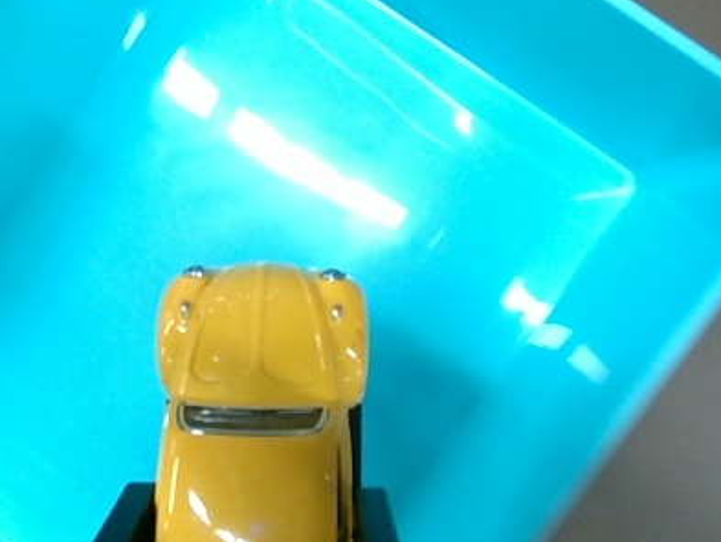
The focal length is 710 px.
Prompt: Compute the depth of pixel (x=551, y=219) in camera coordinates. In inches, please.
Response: approx. 12.4 in

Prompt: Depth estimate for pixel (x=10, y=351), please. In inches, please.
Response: approx. 12.2 in

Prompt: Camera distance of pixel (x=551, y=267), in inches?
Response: approx. 12.4 in

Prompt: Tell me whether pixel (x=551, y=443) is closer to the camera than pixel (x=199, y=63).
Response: yes

